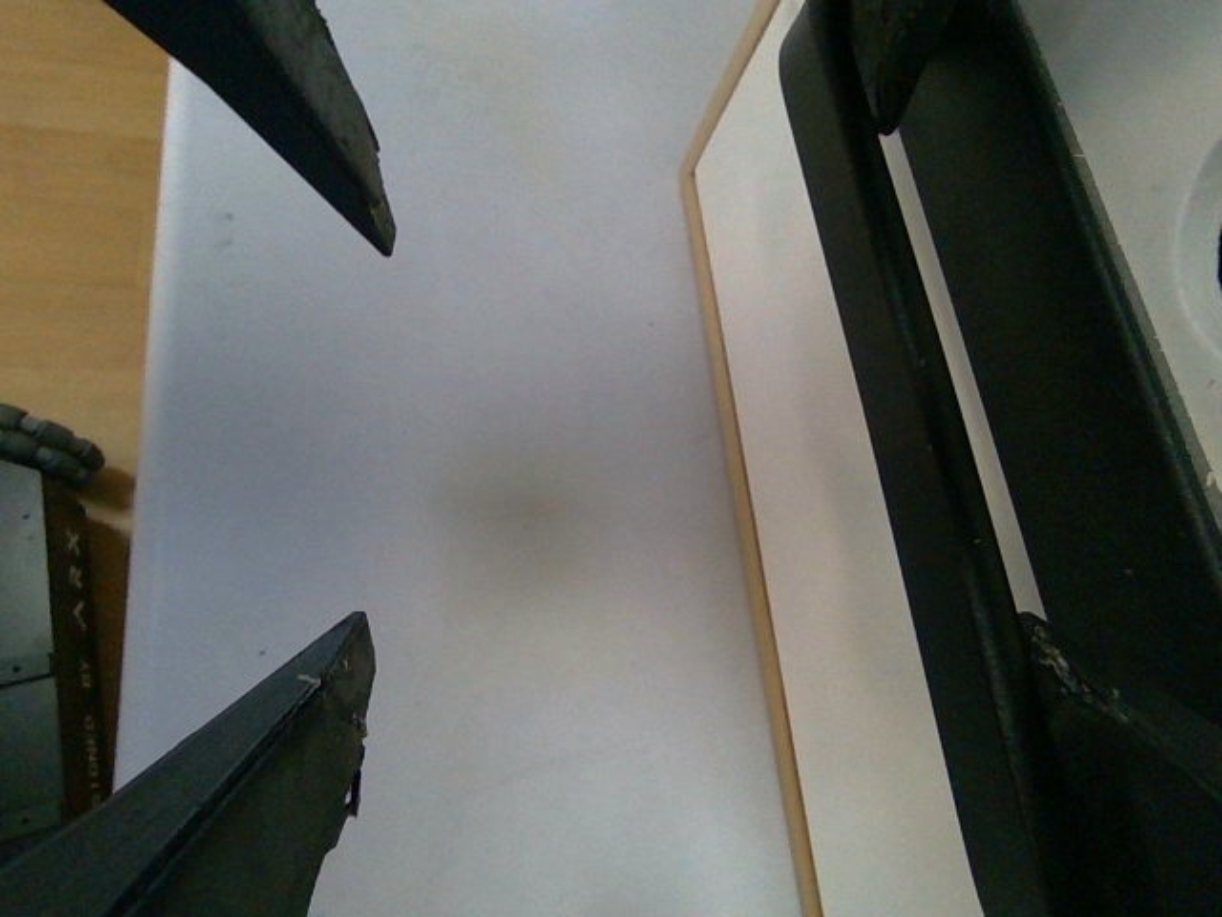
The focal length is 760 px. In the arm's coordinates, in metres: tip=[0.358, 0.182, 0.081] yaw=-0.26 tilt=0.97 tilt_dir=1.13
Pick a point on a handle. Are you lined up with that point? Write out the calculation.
Handle: pixel (917, 440)
Going straight down, the gripper lands at: (509, 730)
Gap right in the picture ≈ 0.028 m
Gap up in the picture ≈ 0.024 m
Picture right, in the arm's axes = (cos(yaw), sin(yaw)) = (cos(-0.26), sin(-0.26)) = (0.966, -0.257)
Picture up, in the arm's axes = (-sin(yaw), cos(yaw)) = (0.257, 0.966)
Move = gap right × picture right + gap up × picture up = 0.028 × (0.966, -0.257) + 0.024 × (0.257, 0.966) = (0.033, 0.016) m
Goal = tip + move = (0.358, 0.182) + (0.033, 0.016) = (0.391, 0.198) m
Length of the move = √(0.033² + 0.016²) = 0.037 m
Lined up (within 0.02 m)? 0.037 ≥ 0.02, so no
